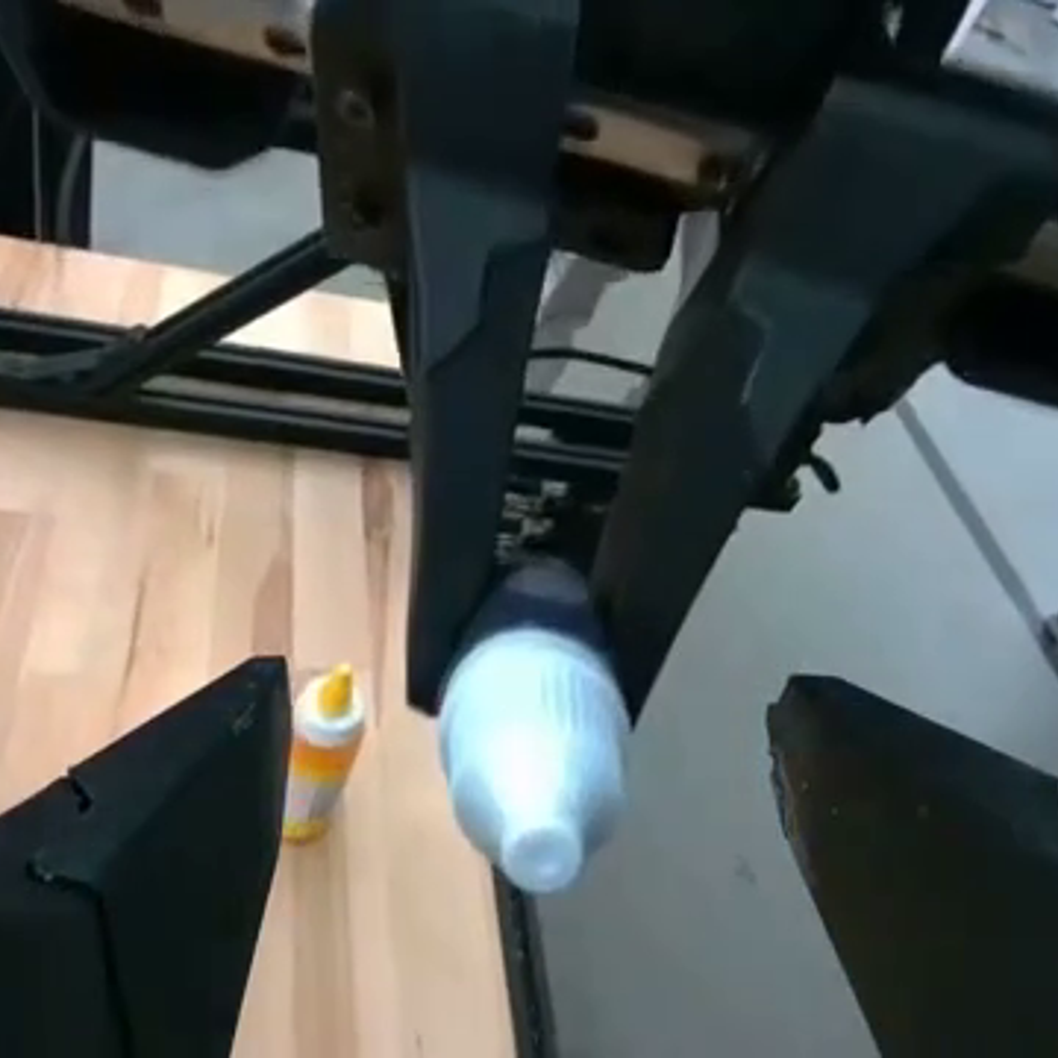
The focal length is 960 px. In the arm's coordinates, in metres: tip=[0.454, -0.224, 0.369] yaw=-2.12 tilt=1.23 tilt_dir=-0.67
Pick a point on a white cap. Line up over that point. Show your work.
White cap: pixel (536, 718)
Going straight down, the gripper lands at: (542, 704)
Offset right in the image ≈ -0.010 m
Offset up in the image ≈ -0.019 m
Image right, in the arm's axes = (cos(yaw), sin(yaw)) = (cos(-2.12), sin(-2.12)) = (-0.522, -0.853)
Image up, in the arm's axes = (-sin(yaw), cos(yaw)) = (0.853, -0.522)
Move = offset right × image right + offset up × image up = -0.010 × (-0.522, -0.853) + (-0.019) × (0.853, -0.522) = (-0.011, 0.018) m
Goal = tip + move = (0.454, -0.224) + (-0.011, 0.018) = (0.443, -0.206) m
Length of the move = √((-0.011)² + 0.018²) = 0.021 m
Lined up already (within 0.02 m)? 0.021 ≥ 0.02, so no
